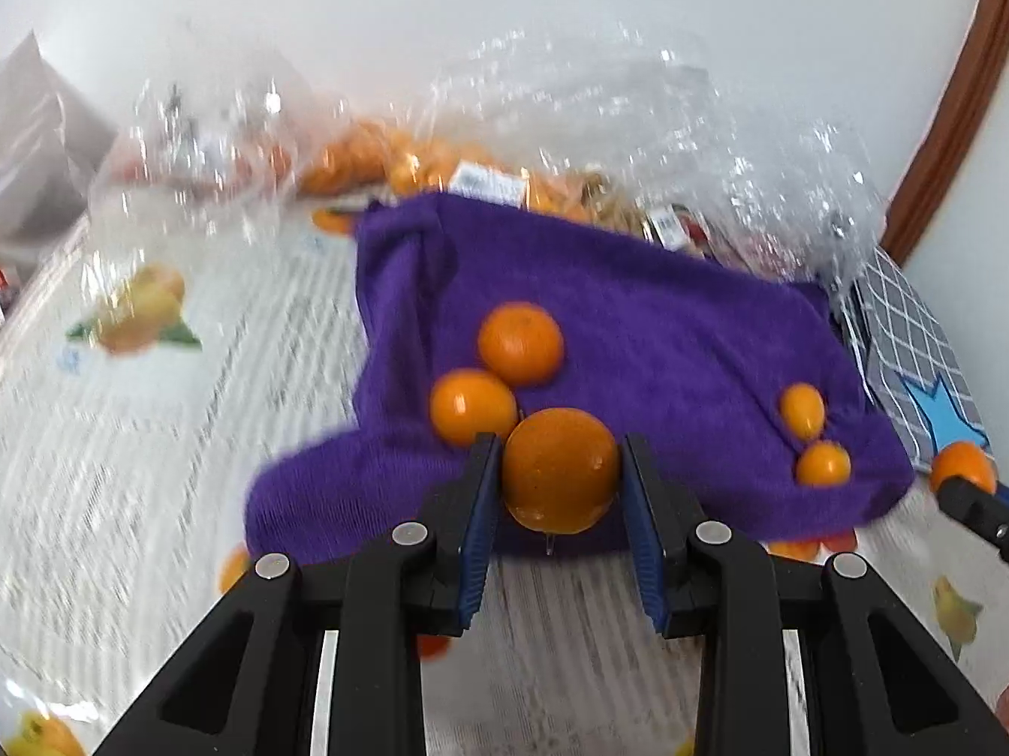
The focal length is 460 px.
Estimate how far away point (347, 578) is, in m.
0.06
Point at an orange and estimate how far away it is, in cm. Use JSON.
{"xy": [560, 466], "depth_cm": 10.8}
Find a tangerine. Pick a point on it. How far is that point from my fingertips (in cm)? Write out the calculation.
Where the fingertips would meet: pixel (558, 448), depth ≈ 13.1 cm
Tangerine: pixel (519, 340), depth ≈ 21.6 cm
Ahead = object depth - fingertip depth = 21.6 - 13.1 = 8.5 cm
Right of the fingertips ≈ -1.8 cm
Down from the fingertips ≈ -2.9 cm
Distance = sqrt(ahead^2 + right^2 + down^2) = sqrt(8.5^2 + (-1.8)^2 + (-2.9)^2) = 9.2 cm
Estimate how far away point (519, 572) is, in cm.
16.2
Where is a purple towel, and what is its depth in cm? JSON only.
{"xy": [685, 351], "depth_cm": 30.4}
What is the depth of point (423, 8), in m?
0.33
